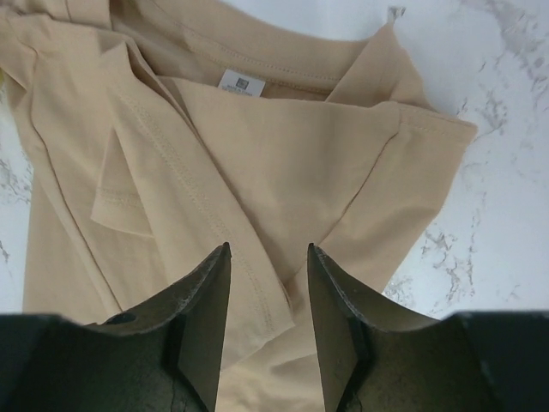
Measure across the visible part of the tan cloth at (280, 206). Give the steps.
True span ~ 26.6 cm
Edges: (32, 206), (440, 206)
Span in pixels = 440 - 32 = 408 px
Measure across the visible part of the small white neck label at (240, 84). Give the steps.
True span ~ 2.5 cm
Edges: (221, 78), (261, 91)
Span in pixels = sqrt((261 - 221)**2 + (91 - 78)**2) = 42 px
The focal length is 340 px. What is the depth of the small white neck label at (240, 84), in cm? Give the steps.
Distance = focal length * true span / span in pixels = 340 * 2.5 / 42 = 20.2 cm
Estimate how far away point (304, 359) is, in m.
0.216
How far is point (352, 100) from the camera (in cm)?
19.0
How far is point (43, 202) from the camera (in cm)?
22.8
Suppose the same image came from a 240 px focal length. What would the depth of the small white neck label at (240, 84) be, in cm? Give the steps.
Distance = focal length * true span / span in pixels = 240 * 2.5 / 42 = 14.3 cm
